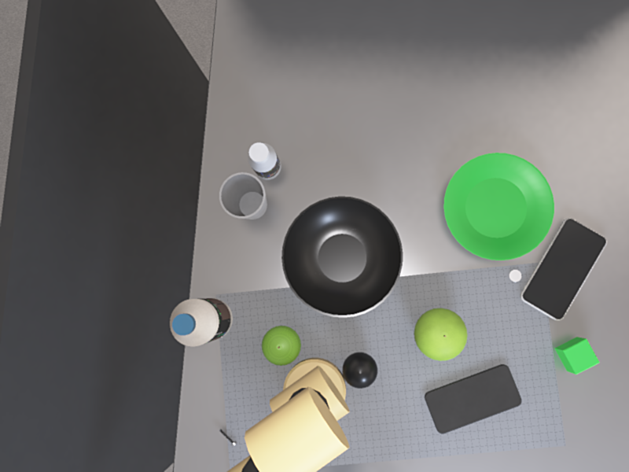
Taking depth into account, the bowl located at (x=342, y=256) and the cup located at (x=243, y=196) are 198 mm apart.
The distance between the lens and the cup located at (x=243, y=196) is 1006 mm.
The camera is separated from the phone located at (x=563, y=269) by 958 mm.
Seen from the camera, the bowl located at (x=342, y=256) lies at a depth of 984 mm.
